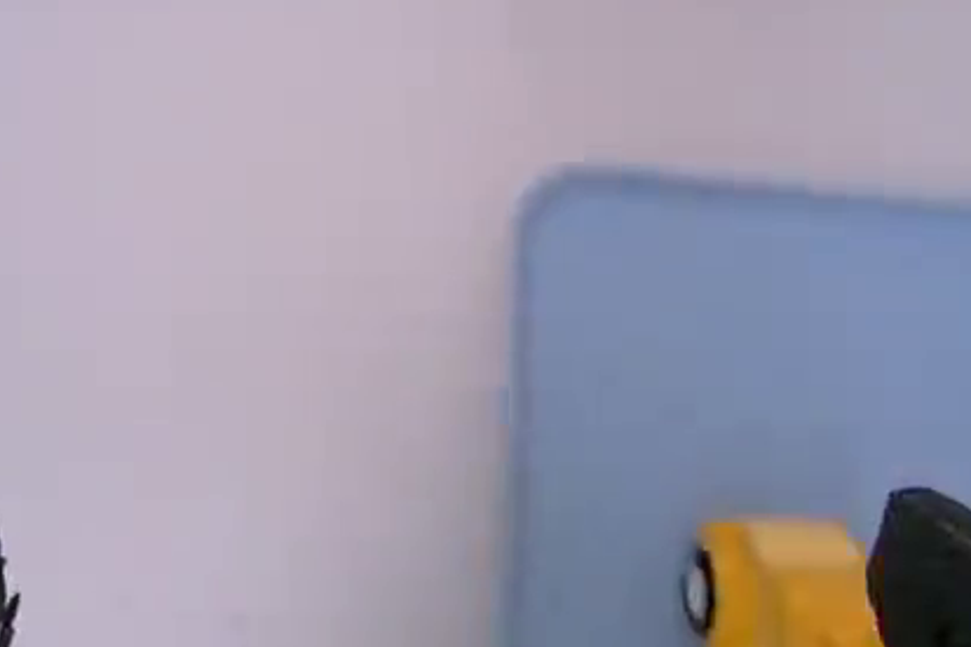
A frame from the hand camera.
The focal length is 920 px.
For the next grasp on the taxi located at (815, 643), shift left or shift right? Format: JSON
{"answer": "right"}

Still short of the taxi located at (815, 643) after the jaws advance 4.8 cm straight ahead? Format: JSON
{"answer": true}

